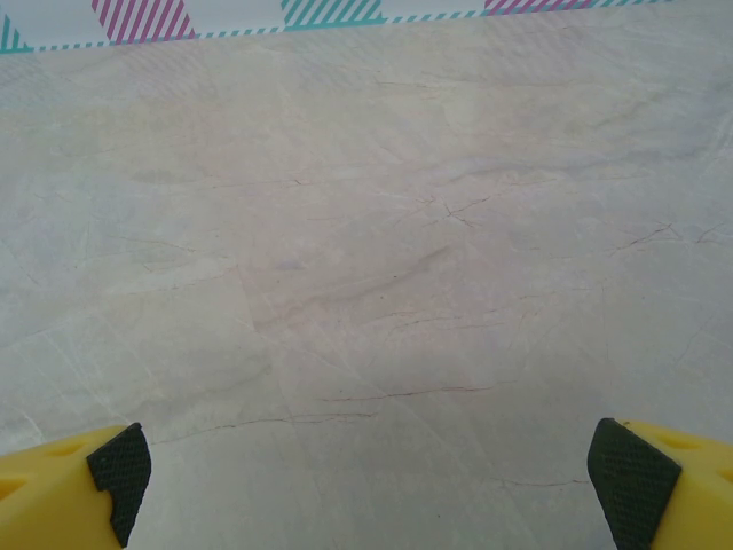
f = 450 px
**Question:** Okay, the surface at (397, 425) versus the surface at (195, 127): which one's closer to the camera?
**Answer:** surface at (397, 425)

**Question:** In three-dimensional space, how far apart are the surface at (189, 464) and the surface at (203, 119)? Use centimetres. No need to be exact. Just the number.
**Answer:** 23

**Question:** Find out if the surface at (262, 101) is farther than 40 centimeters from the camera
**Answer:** no

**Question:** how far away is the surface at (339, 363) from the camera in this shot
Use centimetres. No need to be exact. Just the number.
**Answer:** 18

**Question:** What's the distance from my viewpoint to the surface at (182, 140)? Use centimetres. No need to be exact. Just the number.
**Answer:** 29

